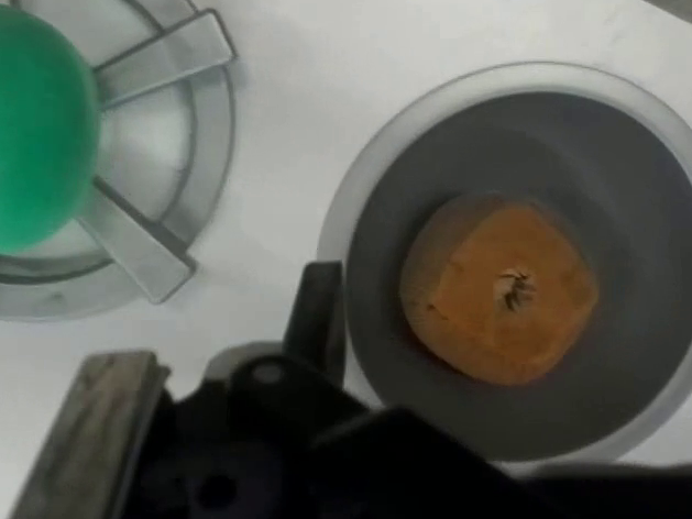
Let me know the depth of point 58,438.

around 4.1 inches

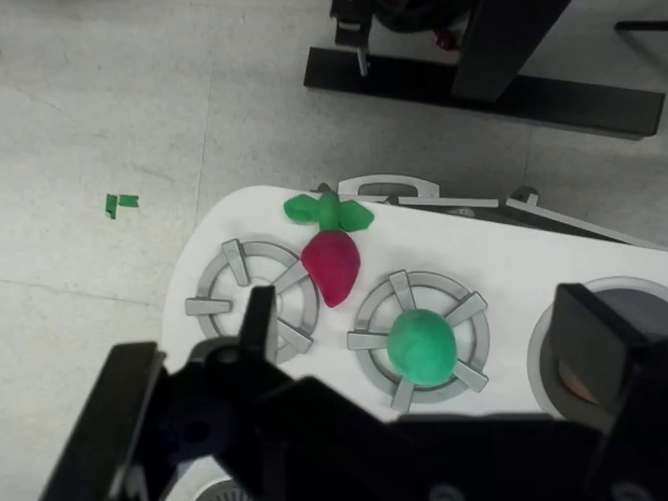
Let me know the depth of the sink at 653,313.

around 19.6 inches

